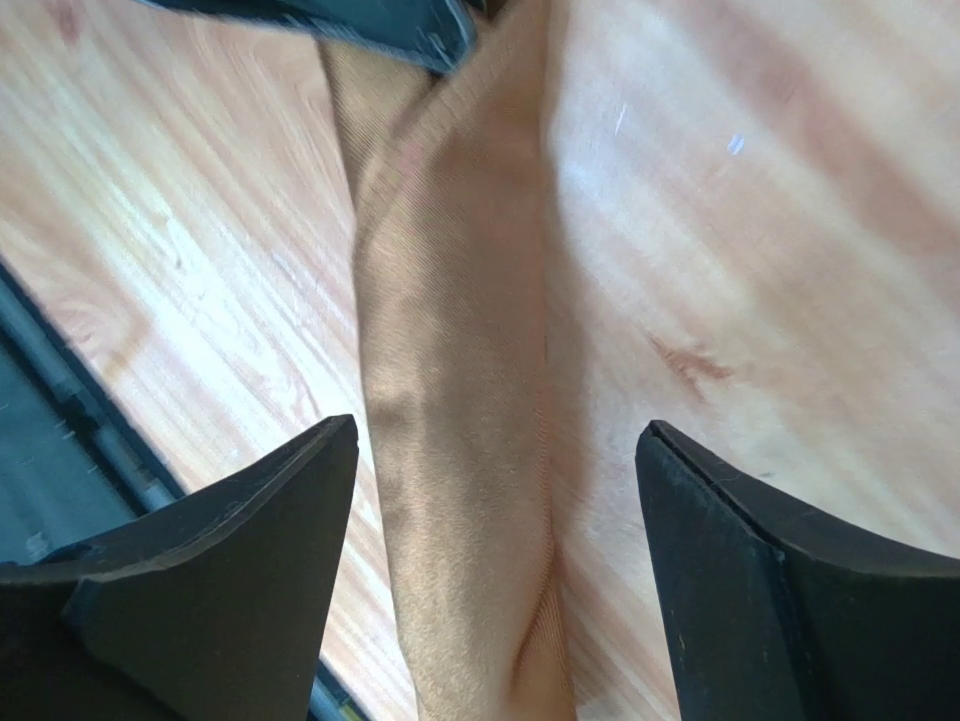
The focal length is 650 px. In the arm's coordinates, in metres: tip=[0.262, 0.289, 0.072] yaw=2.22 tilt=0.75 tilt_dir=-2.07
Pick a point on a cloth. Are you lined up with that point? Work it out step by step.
Cloth: pixel (443, 140)
Going straight down, the gripper lands at: (558, 378)
Gap right in the picture ≈ -0.020 m
Gap up in the picture ≈ 0.067 m
Picture right, in the arm's axes = (cos(yaw), sin(yaw)) = (cos(2.22), sin(2.22)) = (-0.605, 0.797)
Picture up, in the arm's axes = (-sin(yaw), cos(yaw)) = (-0.797, -0.605)
Move = gap right * picture right + gap up * picture up = -0.020 * (-0.605, 0.797) + 0.067 * (-0.797, -0.605) = (-0.041, -0.056) m
Target = tip + move = (0.262, 0.289) + (-0.041, -0.056) = (0.221, 0.233) m
Distance to move = sqrt((-0.041)^2 + (-0.056)^2) = 0.069 m
Lined up (within 0.02 m)? 0.069 >= 0.02, so no
